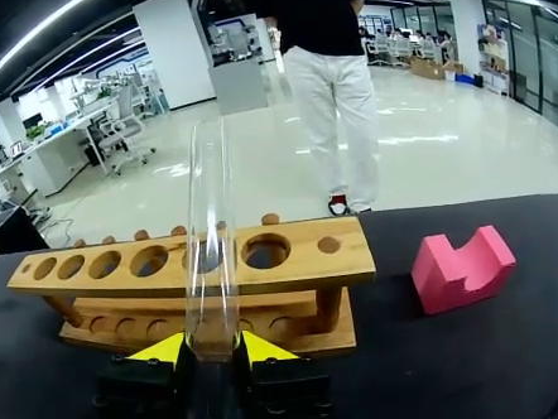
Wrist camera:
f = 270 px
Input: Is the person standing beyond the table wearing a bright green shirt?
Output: No
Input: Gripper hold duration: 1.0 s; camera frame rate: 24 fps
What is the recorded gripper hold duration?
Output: 1.0 s
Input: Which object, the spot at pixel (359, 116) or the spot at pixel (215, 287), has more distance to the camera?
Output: The spot at pixel (359, 116)
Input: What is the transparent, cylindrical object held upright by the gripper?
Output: A clear tube
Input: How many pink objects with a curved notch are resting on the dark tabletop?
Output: One
